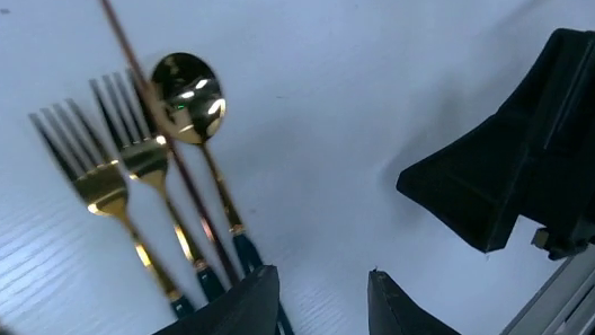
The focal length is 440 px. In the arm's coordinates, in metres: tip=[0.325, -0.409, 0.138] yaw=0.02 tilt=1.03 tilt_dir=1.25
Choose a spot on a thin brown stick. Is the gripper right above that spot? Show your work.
Thin brown stick: at (142, 86)
Going straight down, the gripper lands at: (228, 267)
Gap right in the image ≈ -0.049 m
Gap up in the image ≈ 0.096 m
Image right, in the arm's axes = (cos(yaw), sin(yaw)) = (cos(0.02), sin(0.02)) = (1.000, 0.020)
Image up, in the arm's axes = (-sin(yaw), cos(yaw)) = (-0.020, 1.000)
Move = gap right × image right + gap up × image up = -0.049 × (1.000, 0.020) + 0.096 × (-0.020, 1.000) = (-0.051, 0.095) m
Target = tip + move = (0.325, -0.409) + (-0.051, 0.095) = (0.274, -0.314) m
Length of the move = √((-0.051)² + 0.095²) = 0.108 m
Lined up (within 0.02 m)? 0.108 ≥ 0.02, so no
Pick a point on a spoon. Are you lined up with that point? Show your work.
Spoon: at (187, 86)
Going straight down, the gripper lands at: (228, 267)
Gap right in the image ≈ -0.027 m
Gap up in the image ≈ 0.098 m
Image right, in the arm's axes = (cos(yaw), sin(yaw)) = (cos(0.02), sin(0.02)) = (1.000, 0.020)
Image up, in the arm's axes = (-sin(yaw), cos(yaw)) = (-0.020, 1.000)
Move = gap right × image right + gap up × image up = -0.027 × (1.000, 0.020) + 0.098 × (-0.020, 1.000) = (-0.029, 0.097) m
Target = tip + move = (0.325, -0.409) + (-0.029, 0.097) = (0.296, -0.312) m
Length of the move = √((-0.029)² + 0.097²) = 0.101 m
Lined up (within 0.02 m)? 0.101 ≥ 0.02, so no
